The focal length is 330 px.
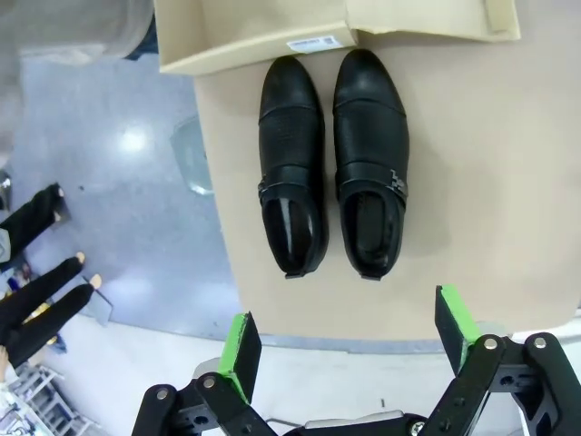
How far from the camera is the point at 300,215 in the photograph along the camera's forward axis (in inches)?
14.88

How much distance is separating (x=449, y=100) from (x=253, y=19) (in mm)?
277

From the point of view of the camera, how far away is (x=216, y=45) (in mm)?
407

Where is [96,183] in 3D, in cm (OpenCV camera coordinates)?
(-119.5, -24.8, 176.6)

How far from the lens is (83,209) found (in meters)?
1.890

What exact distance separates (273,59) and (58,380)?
4.773m

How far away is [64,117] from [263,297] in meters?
1.951

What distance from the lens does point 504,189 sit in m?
0.379

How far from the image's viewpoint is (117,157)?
164.9cm

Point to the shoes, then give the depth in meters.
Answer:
[368, 141], 0.349 meters

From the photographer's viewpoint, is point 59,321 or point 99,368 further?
point 99,368

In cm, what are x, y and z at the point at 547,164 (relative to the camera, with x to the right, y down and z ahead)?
(34.8, -8.0, 34.8)

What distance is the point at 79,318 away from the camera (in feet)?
7.764

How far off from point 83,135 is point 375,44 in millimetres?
1916

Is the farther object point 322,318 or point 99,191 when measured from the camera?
point 99,191

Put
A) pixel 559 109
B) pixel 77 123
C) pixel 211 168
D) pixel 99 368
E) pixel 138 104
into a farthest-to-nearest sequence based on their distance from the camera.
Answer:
pixel 99 368 → pixel 77 123 → pixel 138 104 → pixel 211 168 → pixel 559 109

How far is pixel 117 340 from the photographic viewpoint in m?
2.267

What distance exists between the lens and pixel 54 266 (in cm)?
226.1
